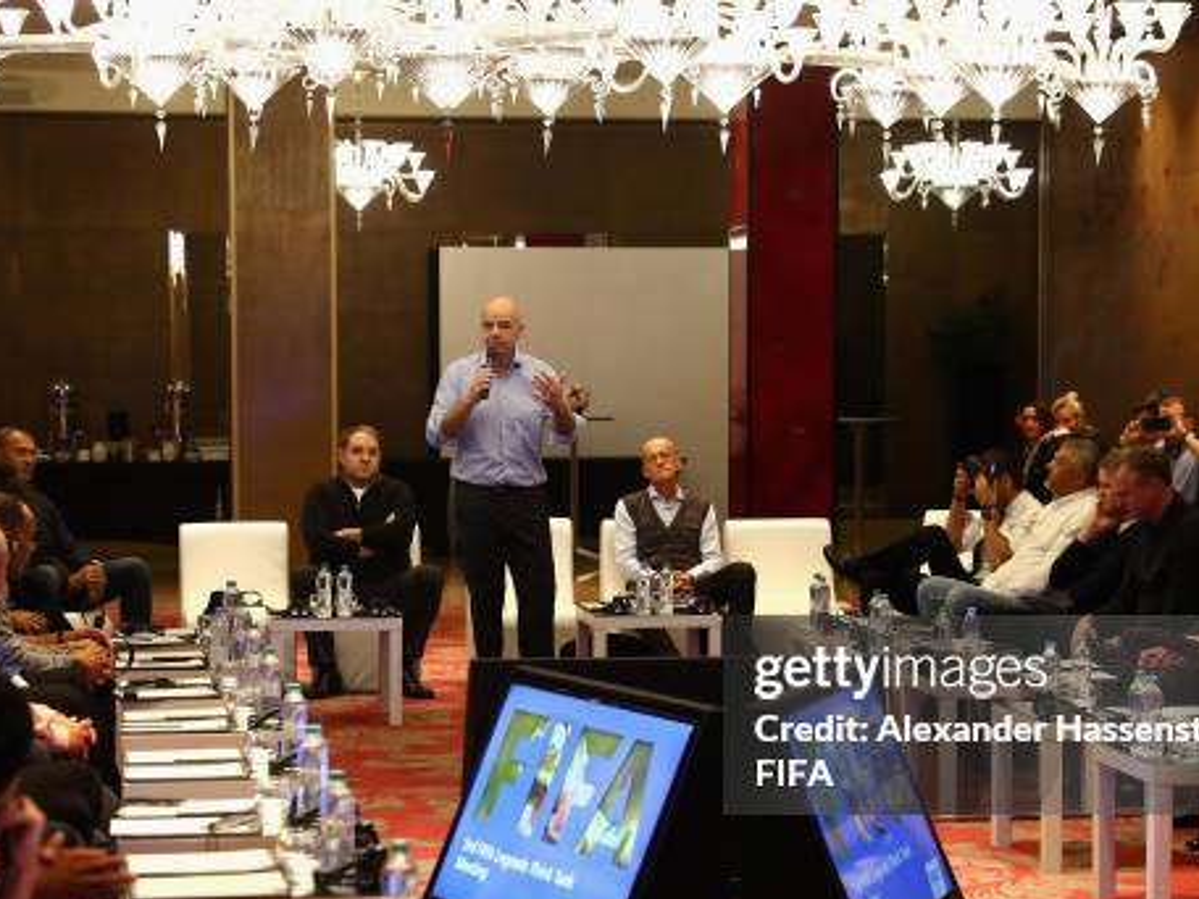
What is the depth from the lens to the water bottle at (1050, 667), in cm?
770.7
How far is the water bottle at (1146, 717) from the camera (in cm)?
678.1
